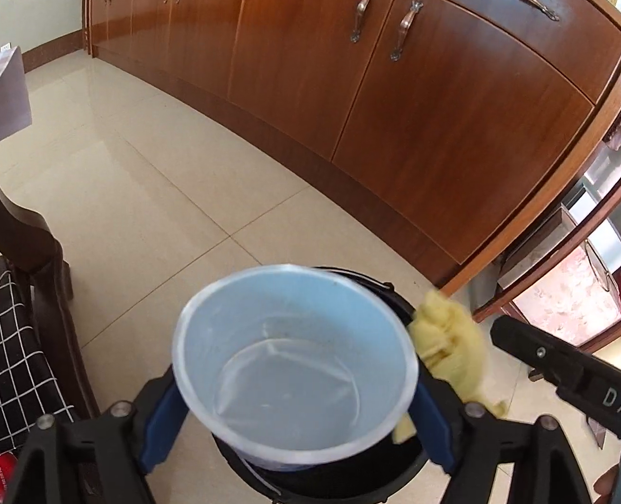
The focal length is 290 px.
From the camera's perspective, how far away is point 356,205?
695 millimetres

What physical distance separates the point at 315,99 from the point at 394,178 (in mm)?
246

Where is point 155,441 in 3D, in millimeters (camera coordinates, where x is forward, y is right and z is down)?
(60, -44, 53)

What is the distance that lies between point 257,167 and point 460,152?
514 millimetres

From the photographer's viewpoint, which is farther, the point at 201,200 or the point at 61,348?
the point at 201,200

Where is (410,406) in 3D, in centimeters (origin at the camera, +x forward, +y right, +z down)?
(8.9, 3.7, 5.5)

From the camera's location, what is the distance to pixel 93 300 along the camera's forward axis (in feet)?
1.40

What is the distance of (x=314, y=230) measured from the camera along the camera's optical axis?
66.9cm

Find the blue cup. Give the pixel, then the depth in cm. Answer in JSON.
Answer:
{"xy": [293, 363], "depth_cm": 12.5}

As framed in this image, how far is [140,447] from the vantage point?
54 mm

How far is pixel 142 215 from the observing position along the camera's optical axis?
1.866 feet

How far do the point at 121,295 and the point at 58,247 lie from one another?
156 millimetres

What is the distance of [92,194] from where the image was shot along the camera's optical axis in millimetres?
565

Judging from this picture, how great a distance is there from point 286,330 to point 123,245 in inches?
21.32

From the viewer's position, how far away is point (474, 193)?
477 millimetres

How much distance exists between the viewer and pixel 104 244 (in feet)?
1.64

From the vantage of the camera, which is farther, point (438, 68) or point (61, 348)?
point (438, 68)

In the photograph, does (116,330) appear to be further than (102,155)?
No
